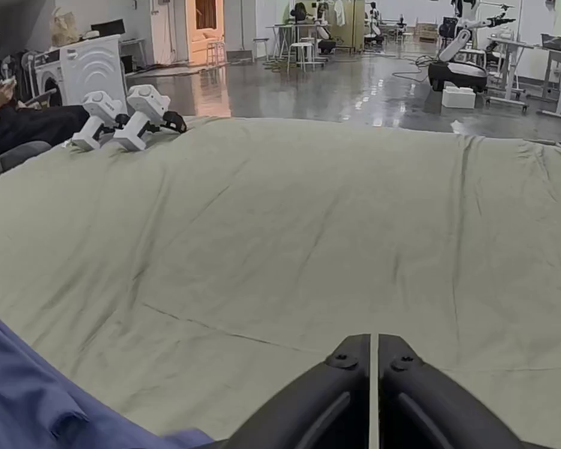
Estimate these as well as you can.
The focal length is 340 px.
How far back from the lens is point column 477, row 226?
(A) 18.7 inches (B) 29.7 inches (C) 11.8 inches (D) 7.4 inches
A
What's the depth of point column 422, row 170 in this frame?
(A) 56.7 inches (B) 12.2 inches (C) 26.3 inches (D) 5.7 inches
C
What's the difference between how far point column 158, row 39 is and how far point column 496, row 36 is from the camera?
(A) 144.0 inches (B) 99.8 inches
A
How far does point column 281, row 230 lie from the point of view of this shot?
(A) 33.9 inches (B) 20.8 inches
B
